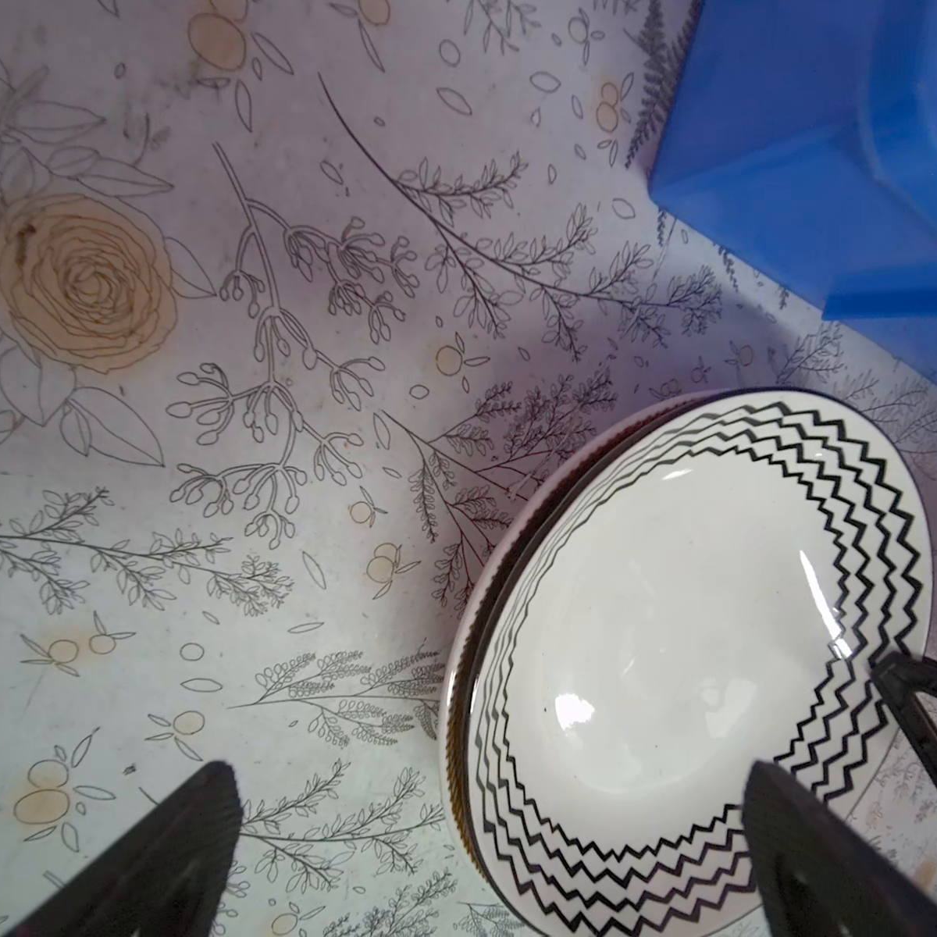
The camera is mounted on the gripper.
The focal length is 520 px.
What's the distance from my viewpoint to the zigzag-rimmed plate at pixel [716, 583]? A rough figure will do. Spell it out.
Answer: two hundred thirty-four millimetres
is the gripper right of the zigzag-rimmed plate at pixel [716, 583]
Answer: no
